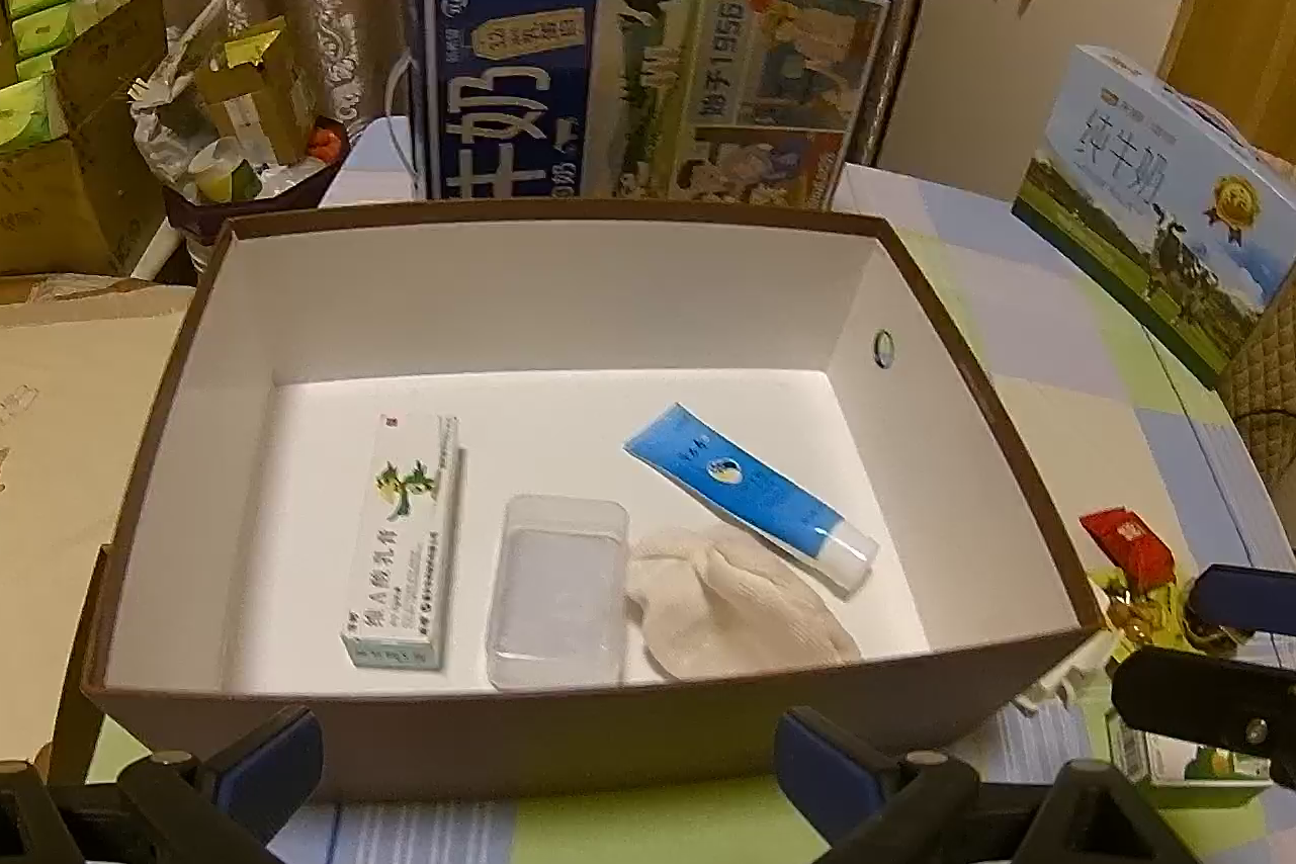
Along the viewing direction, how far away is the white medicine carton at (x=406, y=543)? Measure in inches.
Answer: 12.9 inches
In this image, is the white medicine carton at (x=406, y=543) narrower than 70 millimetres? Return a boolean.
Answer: true
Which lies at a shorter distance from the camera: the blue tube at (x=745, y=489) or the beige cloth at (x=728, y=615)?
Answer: the beige cloth
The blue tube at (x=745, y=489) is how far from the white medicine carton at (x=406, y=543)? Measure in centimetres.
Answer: 17.1 centimetres
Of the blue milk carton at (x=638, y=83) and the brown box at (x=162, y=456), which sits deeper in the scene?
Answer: the blue milk carton
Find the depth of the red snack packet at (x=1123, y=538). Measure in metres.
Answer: 0.358 metres
